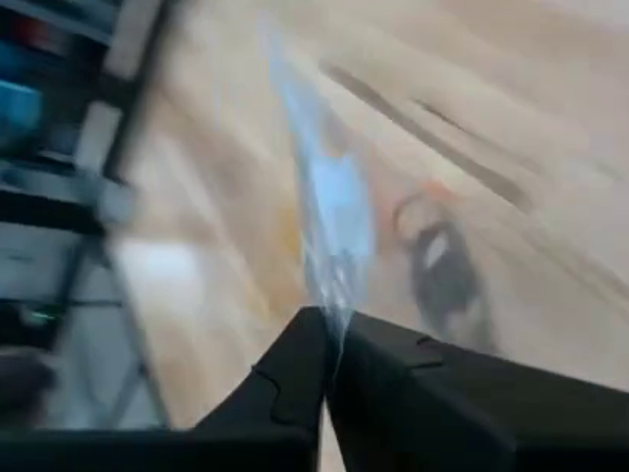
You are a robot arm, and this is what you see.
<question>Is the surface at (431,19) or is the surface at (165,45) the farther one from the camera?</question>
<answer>surface at (165,45)</answer>
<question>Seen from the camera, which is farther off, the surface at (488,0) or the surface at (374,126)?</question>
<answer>surface at (374,126)</answer>
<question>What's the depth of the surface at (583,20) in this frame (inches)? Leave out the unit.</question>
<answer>9.5</answer>
